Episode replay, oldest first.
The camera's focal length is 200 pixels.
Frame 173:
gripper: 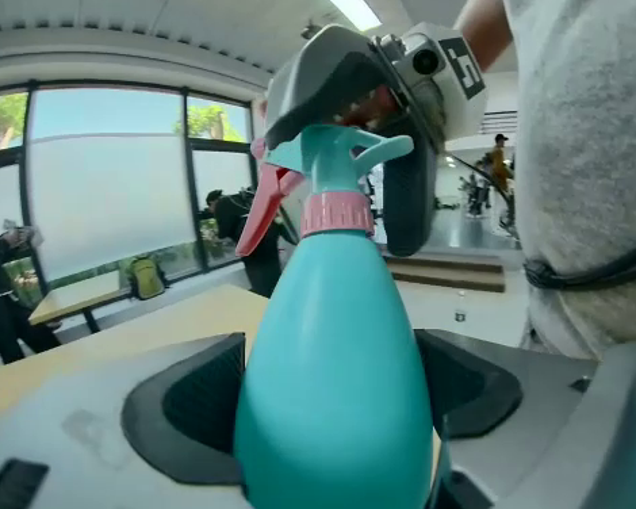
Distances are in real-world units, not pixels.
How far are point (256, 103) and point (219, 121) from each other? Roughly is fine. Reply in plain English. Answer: Approximately 0.6 meters.
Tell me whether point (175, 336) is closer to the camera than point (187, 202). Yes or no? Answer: Yes.
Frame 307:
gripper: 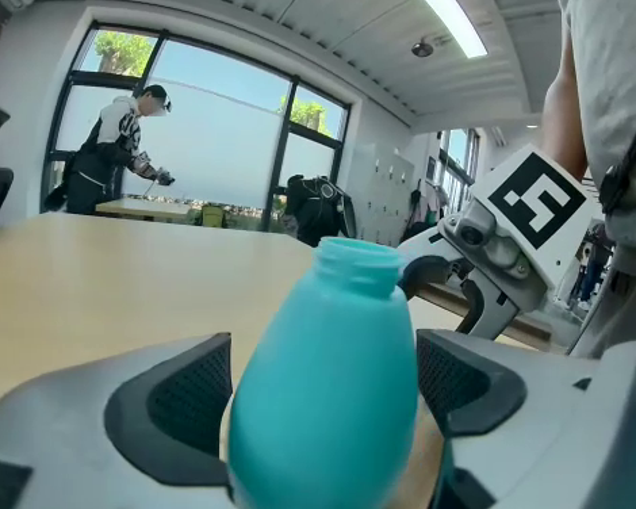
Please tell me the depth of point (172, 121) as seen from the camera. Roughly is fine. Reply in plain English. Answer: 1.7 meters from the camera.
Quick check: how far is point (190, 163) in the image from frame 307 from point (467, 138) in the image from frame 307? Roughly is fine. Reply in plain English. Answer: Around 6.6 meters.
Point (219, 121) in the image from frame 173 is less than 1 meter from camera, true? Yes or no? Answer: No.
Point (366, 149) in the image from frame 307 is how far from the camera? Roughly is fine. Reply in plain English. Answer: About 2.4 meters from the camera.
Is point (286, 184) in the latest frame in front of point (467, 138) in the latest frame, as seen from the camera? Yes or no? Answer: Yes.
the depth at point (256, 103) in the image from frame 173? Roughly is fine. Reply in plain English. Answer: 2.3 meters.
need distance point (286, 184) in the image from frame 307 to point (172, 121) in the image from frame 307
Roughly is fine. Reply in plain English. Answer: Looks like 1.5 meters.
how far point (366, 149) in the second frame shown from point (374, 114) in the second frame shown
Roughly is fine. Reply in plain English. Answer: 0.8 meters or so.
